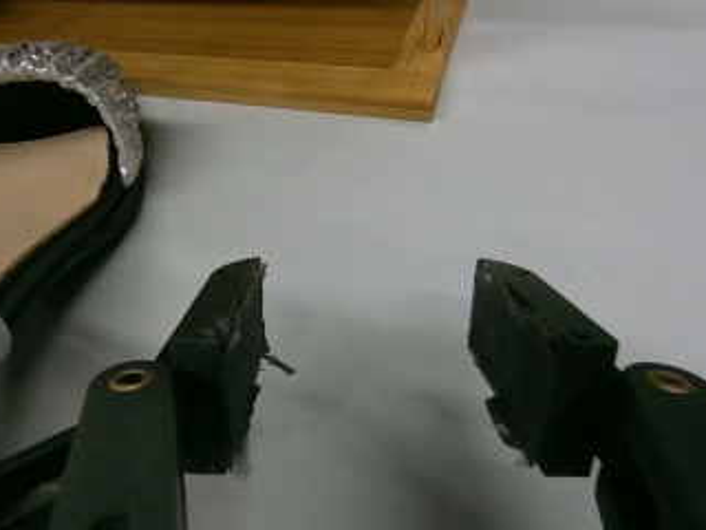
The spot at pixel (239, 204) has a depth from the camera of 7 inches.
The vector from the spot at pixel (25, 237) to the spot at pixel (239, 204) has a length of 3 inches.
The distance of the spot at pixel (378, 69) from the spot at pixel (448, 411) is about 6 inches.
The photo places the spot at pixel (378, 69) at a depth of 8 inches.
